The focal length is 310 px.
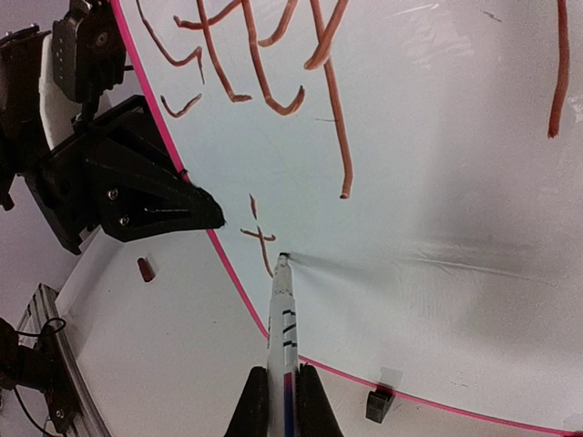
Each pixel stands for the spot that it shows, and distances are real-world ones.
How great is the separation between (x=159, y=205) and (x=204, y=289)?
18.7 cm

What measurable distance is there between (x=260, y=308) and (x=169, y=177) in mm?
107

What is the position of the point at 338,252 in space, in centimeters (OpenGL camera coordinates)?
(2.2, -1.4, -12.6)

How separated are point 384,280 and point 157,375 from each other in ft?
0.977

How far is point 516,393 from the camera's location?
0.119 meters

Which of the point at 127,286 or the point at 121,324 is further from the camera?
the point at 127,286

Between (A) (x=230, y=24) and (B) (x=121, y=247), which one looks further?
(B) (x=121, y=247)

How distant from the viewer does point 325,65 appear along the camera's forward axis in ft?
0.257

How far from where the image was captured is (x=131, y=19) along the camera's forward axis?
101 millimetres

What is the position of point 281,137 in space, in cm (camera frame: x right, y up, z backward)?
(-0.1, 2.8, -10.4)

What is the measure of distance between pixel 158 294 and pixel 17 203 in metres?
0.328

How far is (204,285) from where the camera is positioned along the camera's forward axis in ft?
1.114

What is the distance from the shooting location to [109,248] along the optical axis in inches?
18.49

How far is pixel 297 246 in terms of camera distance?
139 millimetres

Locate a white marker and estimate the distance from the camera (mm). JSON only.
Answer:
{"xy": [282, 309], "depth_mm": 114}

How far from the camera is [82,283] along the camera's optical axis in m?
0.461

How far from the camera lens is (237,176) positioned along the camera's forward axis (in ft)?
0.425
